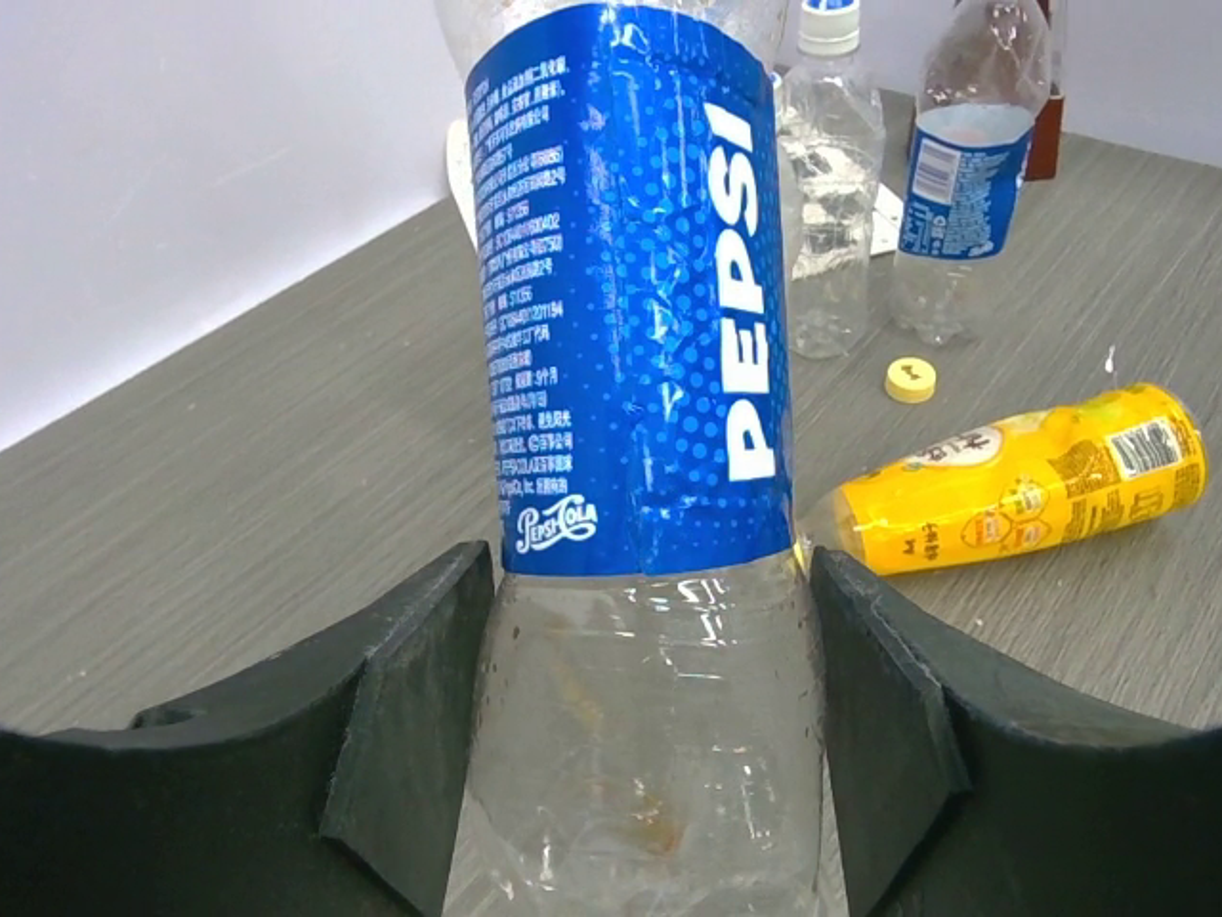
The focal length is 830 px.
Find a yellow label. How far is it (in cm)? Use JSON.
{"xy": [1054, 476], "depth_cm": 38.7}
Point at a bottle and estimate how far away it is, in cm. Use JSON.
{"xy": [644, 772], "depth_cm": 11.8}
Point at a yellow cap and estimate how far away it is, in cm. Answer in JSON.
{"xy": [909, 383], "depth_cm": 50.8}
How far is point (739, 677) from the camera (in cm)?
11.9
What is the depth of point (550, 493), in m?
0.117
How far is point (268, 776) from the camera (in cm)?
6.3
